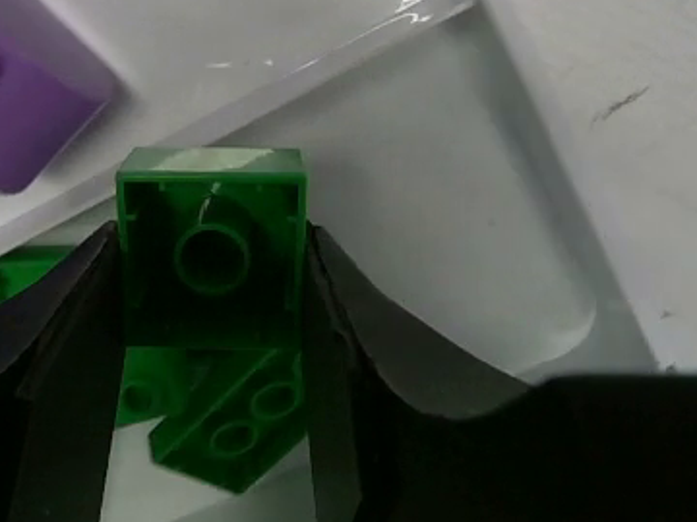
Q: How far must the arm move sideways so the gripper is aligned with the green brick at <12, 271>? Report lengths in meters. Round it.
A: Left: 0.06 m.
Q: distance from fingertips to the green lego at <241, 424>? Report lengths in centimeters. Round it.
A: About 7 cm.
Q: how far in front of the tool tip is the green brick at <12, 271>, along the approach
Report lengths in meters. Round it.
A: About 0.02 m.
